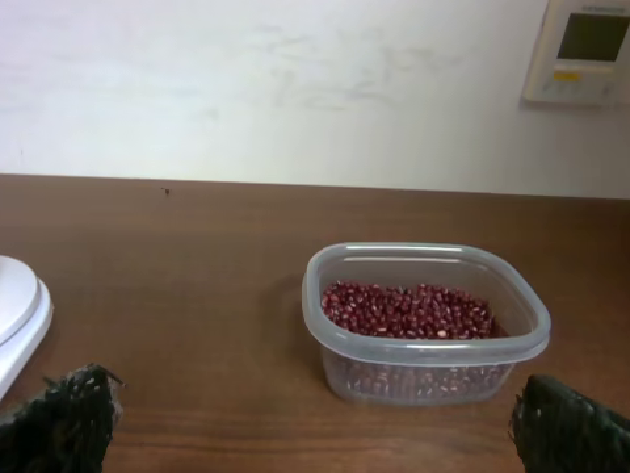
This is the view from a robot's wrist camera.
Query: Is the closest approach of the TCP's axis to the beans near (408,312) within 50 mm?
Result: no
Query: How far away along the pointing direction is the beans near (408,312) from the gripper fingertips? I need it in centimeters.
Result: 19.2 cm
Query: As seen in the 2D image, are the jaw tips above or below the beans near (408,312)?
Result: below
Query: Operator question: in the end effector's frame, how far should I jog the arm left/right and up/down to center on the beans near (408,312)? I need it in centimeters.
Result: right 6.5 cm, then down 11.1 cm
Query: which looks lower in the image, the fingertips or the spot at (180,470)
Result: the spot at (180,470)
